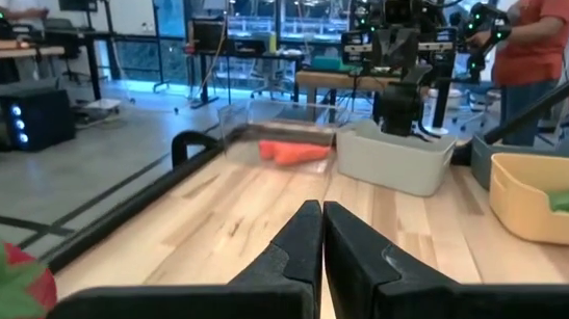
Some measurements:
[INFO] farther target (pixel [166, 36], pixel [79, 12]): Pixel [166, 36]
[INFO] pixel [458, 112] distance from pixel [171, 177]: 4.14 m
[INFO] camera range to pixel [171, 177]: 0.57 m
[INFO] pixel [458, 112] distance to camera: 3.98 m
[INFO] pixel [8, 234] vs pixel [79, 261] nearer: Pixel [79, 261]
